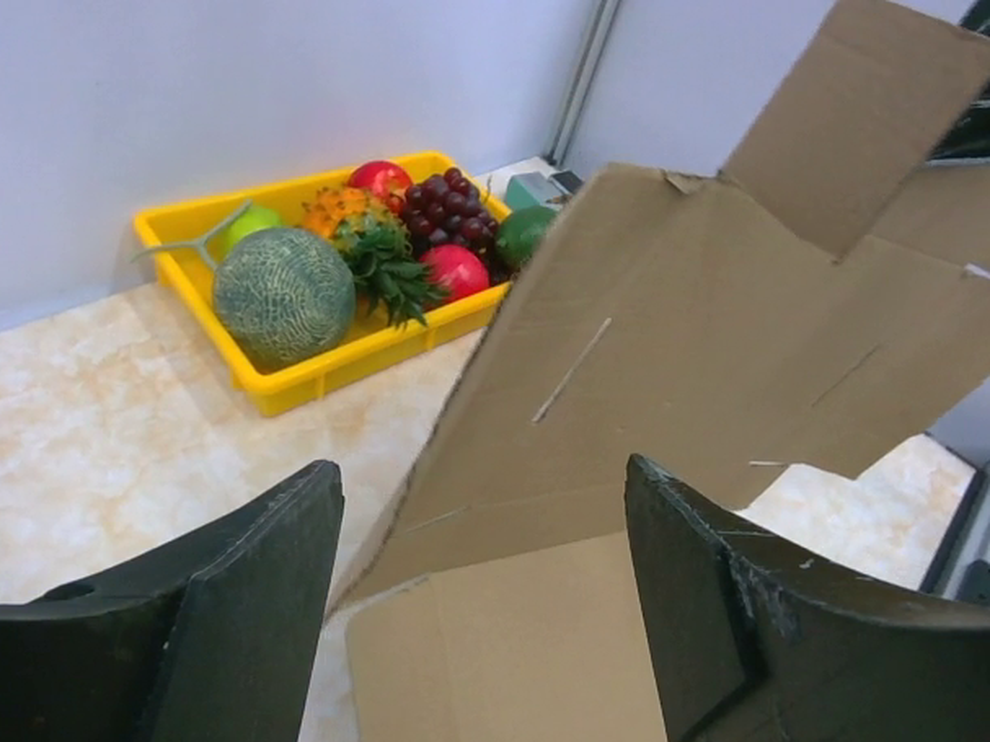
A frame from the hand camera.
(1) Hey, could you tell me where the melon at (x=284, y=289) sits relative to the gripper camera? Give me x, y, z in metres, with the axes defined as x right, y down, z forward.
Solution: -0.152, -0.082, 0.504
